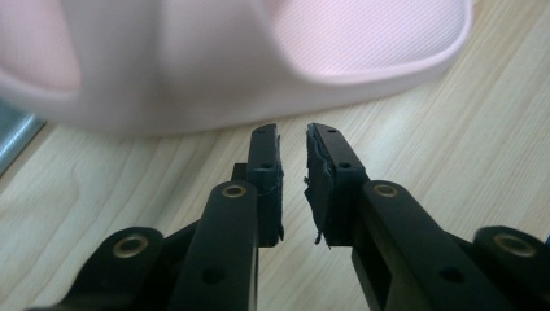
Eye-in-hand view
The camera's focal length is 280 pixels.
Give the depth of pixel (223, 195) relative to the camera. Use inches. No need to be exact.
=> By my estimate, pixel (223, 195) is 3 inches from the camera.
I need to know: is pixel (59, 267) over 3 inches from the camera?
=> yep
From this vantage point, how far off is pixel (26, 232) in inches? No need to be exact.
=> Pixel (26, 232) is at a depth of 6 inches.
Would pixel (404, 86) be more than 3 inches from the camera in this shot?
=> yep
